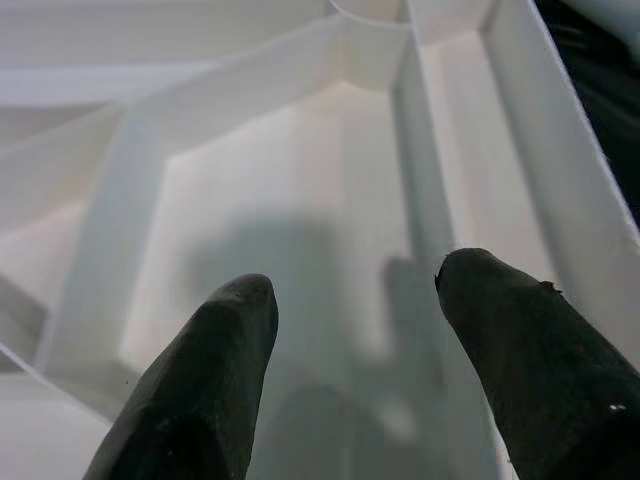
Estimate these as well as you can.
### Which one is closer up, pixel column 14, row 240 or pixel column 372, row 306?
Pixel column 372, row 306.

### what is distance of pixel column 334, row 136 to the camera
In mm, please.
166 millimetres.

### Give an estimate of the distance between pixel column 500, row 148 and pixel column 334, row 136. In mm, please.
67 millimetres.

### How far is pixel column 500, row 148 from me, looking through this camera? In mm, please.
161 millimetres.

